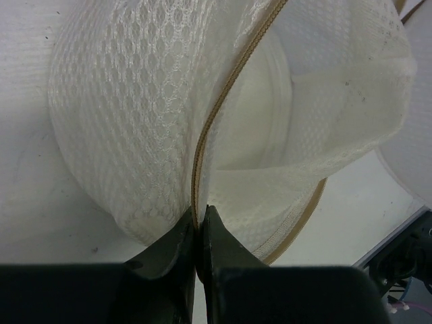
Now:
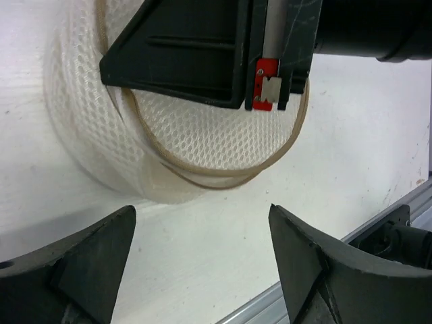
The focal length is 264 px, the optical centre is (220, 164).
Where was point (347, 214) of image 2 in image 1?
[366, 233]
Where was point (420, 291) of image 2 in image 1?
on the gripper
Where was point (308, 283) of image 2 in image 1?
on the gripper
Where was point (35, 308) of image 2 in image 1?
on the gripper
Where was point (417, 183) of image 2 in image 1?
out of view
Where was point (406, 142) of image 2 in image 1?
out of view
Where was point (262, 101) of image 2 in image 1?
moved
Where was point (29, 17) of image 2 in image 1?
out of view
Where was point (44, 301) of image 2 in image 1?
on the gripper
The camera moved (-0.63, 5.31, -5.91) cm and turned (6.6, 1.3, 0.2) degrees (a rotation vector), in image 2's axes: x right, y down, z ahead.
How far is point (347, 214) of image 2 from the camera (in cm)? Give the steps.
Match in image 1: (366, 233)
Lens distortion: small
Corrected for the turn = (366, 233) rotated by (-6.6, -1.3, -0.2) degrees = (364, 265)
Disparity in y = 265 - 214 = 51 px
Pixels from centre = 265 - 164 = 101 px
Depth = (focal length × move down - pixels from centre × move ahead) / disparity = (264 × 5.31 - 101 × (-5.91)) / 51 = (1401.84 - (-596.91)) / 51 = 1998.75 / 51 = 39.2 cm
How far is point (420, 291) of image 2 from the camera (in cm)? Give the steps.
Match in image 1: it moves with the camera, so can't triangulate
Depth by eye ≈ 4.6 cm
